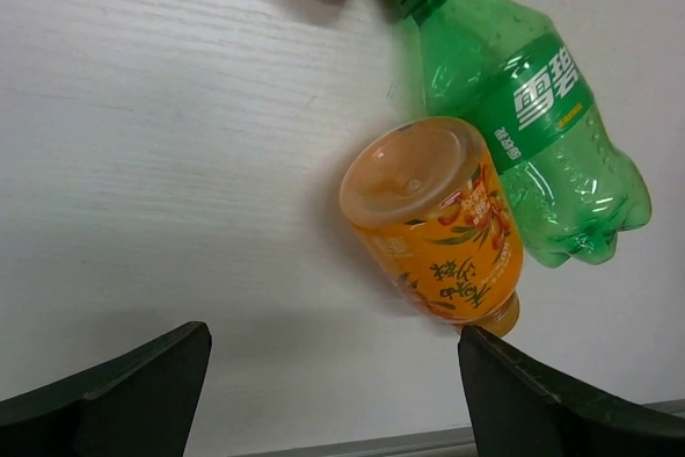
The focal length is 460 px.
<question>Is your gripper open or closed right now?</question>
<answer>Open</answer>
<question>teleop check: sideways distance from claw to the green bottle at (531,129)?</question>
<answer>8.1 centimeters to the right</answer>
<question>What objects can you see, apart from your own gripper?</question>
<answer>A green bottle and an orange bottle</answer>
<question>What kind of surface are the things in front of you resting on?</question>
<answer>A pale, whitish flat surface</answer>
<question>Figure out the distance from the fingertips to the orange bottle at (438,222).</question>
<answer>approximately 5.7 centimeters</answer>
